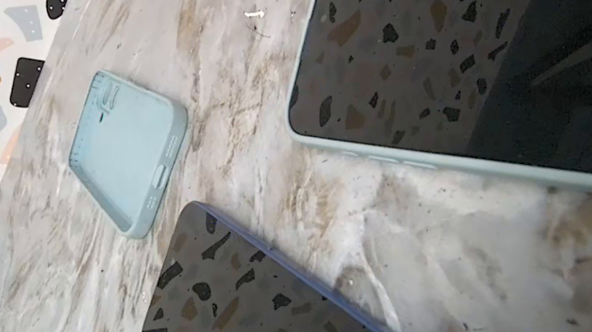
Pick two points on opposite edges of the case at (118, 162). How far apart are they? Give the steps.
Real size ≈ 7.4 cm
Endpoints: (102, 207), (145, 89)
Size in pixels = √((145 − 102)² + (207 − 89)²) = 126 px
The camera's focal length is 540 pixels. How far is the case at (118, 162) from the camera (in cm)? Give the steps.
Distance = focal length × real size / size in pixels = 540 × 7.4 / 126 = 31.7 cm
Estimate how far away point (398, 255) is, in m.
0.161
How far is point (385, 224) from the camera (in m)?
0.167
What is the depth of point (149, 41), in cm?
36.2
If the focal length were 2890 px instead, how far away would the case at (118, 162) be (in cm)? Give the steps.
Distance = focal length × real size / size in pixels = 2890 × 7.4 / 126 = 169.7 cm
